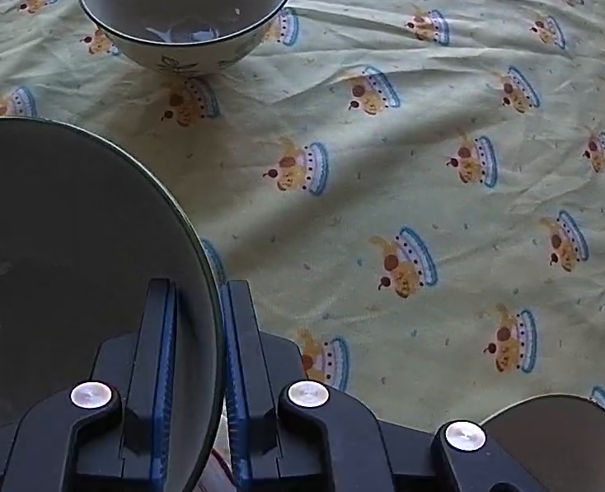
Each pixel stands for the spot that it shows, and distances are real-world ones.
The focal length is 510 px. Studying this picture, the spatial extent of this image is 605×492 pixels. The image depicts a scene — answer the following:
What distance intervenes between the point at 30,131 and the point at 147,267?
0.047 metres

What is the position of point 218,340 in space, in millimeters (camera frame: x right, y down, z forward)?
(-17, 19, 101)

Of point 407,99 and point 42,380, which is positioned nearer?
point 42,380

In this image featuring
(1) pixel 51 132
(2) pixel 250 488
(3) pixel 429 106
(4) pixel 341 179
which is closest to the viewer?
(2) pixel 250 488

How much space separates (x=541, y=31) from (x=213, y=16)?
27.0 centimetres

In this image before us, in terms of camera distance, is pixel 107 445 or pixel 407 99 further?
pixel 407 99

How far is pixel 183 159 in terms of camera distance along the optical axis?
11.09 inches

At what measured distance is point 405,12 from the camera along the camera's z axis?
347 mm

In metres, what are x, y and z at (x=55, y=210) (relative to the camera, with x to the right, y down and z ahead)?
(-0.065, -0.008, 0.124)

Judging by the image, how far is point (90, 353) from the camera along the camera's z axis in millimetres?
135

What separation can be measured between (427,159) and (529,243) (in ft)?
0.276

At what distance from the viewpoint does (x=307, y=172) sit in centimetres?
28.4

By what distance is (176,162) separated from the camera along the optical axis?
0.281 meters

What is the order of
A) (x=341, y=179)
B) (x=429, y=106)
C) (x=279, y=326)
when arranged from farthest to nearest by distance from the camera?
(x=429, y=106) > (x=341, y=179) > (x=279, y=326)

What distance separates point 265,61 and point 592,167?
24.5 cm

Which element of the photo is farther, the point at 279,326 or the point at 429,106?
the point at 429,106

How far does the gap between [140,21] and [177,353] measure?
0.243m

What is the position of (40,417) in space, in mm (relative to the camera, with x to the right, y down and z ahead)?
(-39, 28, 69)

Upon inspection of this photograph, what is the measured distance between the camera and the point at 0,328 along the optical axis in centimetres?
13.2

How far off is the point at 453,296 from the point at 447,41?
0.187 m

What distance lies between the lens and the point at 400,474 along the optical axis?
0.073 meters

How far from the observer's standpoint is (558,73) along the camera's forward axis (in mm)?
348

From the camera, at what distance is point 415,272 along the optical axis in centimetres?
27.9
